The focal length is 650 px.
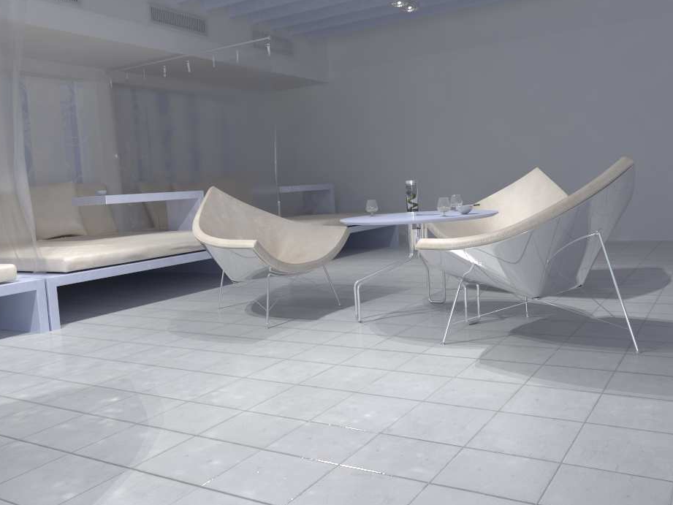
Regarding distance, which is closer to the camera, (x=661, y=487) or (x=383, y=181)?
(x=661, y=487)

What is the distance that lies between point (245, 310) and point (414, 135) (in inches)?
166

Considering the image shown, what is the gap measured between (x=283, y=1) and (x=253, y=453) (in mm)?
5183

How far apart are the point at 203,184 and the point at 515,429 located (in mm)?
4557

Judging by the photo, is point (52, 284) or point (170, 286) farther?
point (170, 286)

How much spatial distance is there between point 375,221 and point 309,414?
1279 mm

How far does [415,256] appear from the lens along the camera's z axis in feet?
20.5

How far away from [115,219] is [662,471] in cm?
586

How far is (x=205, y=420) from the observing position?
2.06 m

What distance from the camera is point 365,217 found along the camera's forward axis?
11.6 ft

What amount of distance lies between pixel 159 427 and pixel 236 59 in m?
4.15

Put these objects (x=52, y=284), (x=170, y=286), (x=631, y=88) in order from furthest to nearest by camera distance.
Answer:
(x=631, y=88) → (x=170, y=286) → (x=52, y=284)

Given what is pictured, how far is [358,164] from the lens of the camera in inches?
313

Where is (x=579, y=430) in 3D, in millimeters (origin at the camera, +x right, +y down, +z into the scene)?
(670, 491, 1790)

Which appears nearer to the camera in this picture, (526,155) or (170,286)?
(170,286)

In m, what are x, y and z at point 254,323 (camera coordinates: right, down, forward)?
(-0.44, 0.38, 3.52)

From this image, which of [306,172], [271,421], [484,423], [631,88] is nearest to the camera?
[484,423]

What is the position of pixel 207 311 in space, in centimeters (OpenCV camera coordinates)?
(-79, 36, 396)

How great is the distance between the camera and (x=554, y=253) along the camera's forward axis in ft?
8.22

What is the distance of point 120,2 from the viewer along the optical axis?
5.31 m

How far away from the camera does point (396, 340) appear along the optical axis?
9.63ft

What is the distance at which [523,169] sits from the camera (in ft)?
22.6

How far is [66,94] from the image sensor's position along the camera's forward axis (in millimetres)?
6248
